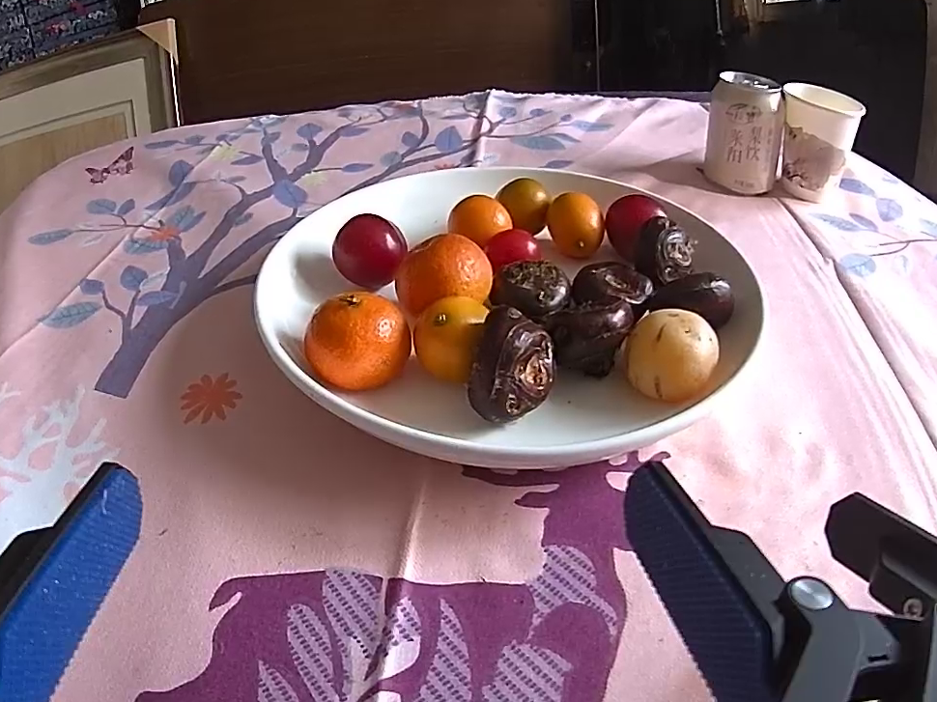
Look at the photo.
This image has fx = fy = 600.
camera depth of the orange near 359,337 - 0.240 metres
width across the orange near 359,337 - 0.045 metres
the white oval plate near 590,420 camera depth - 0.231 metres
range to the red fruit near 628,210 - 0.315 metres
